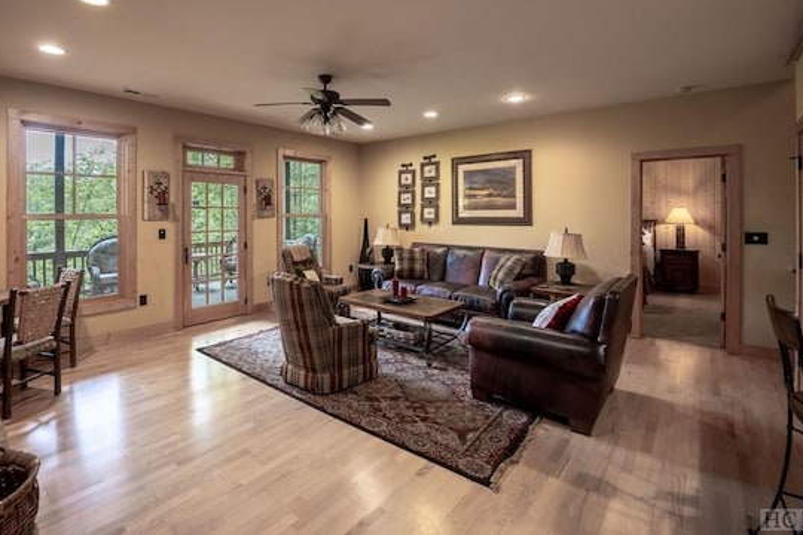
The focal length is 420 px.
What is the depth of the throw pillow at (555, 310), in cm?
286.2
